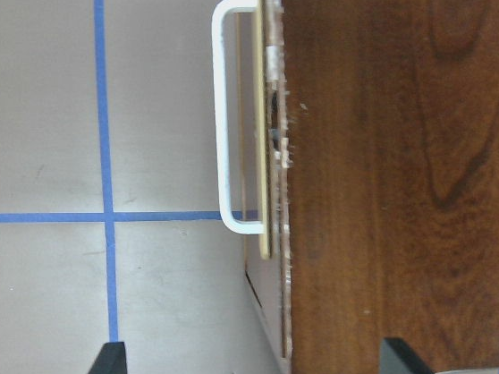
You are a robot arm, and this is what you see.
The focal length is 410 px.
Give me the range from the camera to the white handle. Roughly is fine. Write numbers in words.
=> Two hundred eighty-seven millimetres
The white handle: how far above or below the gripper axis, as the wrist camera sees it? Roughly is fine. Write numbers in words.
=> Up one hundred seventy-eight millimetres
